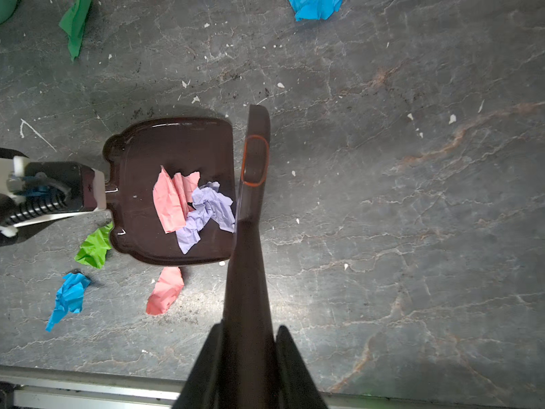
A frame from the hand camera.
The estimated distance from the surface at (x=145, y=360) to the surface at (x=320, y=316) is 241 millimeters.
Measured point to point, the surface at (x=337, y=52) and the surface at (x=461, y=197) are 220 millimeters apart.
Going straight from the surface at (x=338, y=157) to the surface at (x=384, y=95) covers 88 millimeters.
From where the picture was taken, the surface at (x=461, y=197) is about 295 millimeters away.
As for the surface at (x=222, y=383) and the surface at (x=145, y=360), the farther away is the surface at (x=145, y=360).
